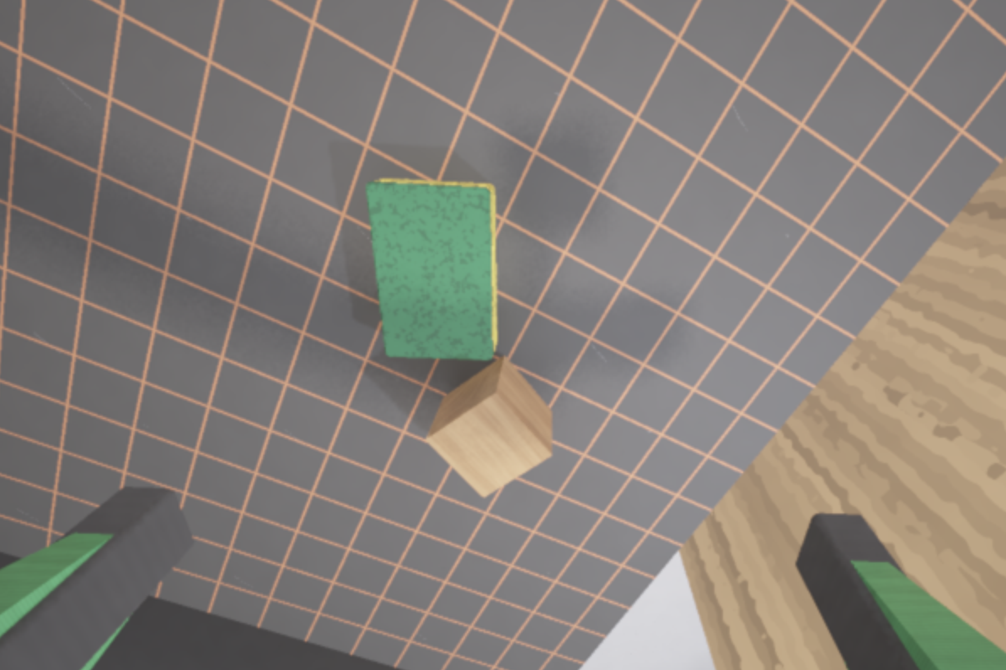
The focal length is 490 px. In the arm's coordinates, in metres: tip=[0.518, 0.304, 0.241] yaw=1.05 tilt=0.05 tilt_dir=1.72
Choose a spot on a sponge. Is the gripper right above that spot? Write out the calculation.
Sponge: at (435, 266)
Going straight down, the gripper lands at: (536, 255)
Error right in the image ≈ -0.054 m
Error up in the image ≈ -0.003 m
Image right, in the arm's axes = (cos(yaw), sin(yaw)) = (cos(1.05), sin(1.05)) = (0.498, 0.867)
Image up, in the arm's axes = (-sin(yaw), cos(yaw)) = (-0.867, 0.498)
Move = error right × image right + error up × image up = -0.054 × (0.498, 0.867) + (-0.003) × (-0.867, 0.498) = (-0.024, -0.048) m
Target = tip + move = (0.518, 0.304) + (-0.024, -0.048) = (0.494, 0.256) m
Length of the move = √((-0.024)² + (-0.048)²) = 0.054 m
Lined up (within 0.02 m)? 0.054 ≥ 0.02, so no
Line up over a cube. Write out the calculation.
Cube: at (492, 428)
Going straight down, the gripper lands at: (536, 255)
Error right in the image ≈ -0.022 m
Error up in the image ≈ -0.089 m
Image right, in the arm's axes = (cos(yaw), sin(yaw)) = (cos(1.05), sin(1.05)) = (0.498, 0.867)
Image up, in the arm's axes = (-sin(yaw), cos(yaw)) = (-0.867, 0.498)
Move = error right × image right + error up × image up = -0.022 × (0.498, 0.867) + (-0.089) × (-0.867, 0.498) = (0.066, -0.063) m
Target = tip + move = (0.518, 0.304) + (0.066, -0.063) = (0.584, 0.241) m
Length of the move = √(0.066² + (-0.063)²) = 0.091 m
Lined up to begin with (within 0.02 m)? 0.091 ≥ 0.02, so no
